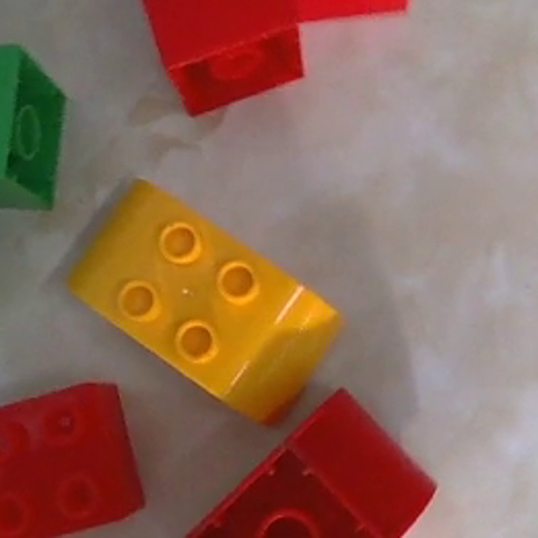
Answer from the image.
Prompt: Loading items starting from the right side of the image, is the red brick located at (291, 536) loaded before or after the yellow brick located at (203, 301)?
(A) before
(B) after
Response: (A) before

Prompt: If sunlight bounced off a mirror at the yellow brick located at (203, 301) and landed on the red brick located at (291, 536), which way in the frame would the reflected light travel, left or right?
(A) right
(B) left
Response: (A) right

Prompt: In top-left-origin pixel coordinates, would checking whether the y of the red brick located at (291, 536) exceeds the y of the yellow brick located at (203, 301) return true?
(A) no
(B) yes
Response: (B) yes

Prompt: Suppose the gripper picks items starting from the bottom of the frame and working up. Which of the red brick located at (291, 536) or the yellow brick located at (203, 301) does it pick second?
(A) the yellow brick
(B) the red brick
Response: (A) the yellow brick

